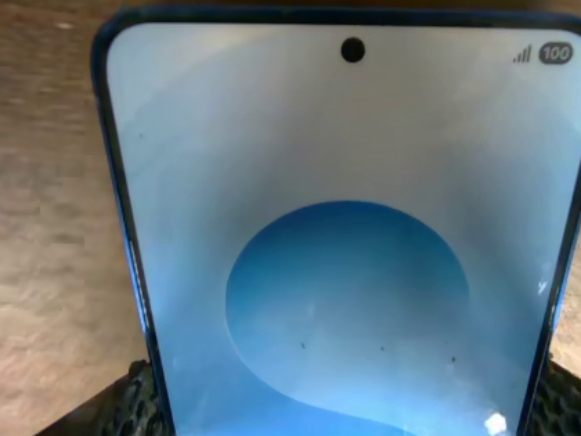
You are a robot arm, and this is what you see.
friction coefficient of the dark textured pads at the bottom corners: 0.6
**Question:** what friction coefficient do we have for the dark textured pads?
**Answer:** 0.6

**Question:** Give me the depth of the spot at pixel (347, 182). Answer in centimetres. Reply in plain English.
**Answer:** Seen from the camera, the spot at pixel (347, 182) lies at a depth of 6.7 cm.

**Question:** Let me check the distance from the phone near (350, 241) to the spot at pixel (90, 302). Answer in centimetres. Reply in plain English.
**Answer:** The direct distance between the phone near (350, 241) and the spot at pixel (90, 302) works out to 6.2 cm.

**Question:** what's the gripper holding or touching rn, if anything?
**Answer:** a smartphone

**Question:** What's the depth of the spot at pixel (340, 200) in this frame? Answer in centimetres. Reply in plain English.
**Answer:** Seen from the camera, the spot at pixel (340, 200) lies at a depth of 6.8 cm.

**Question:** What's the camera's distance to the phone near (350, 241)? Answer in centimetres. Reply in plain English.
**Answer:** Measured from the camera, the phone near (350, 241) is 7.0 cm away.

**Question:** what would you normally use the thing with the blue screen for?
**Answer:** calls, messages and apps

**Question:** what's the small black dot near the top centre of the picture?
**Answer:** It's the phone's front camera cutout.

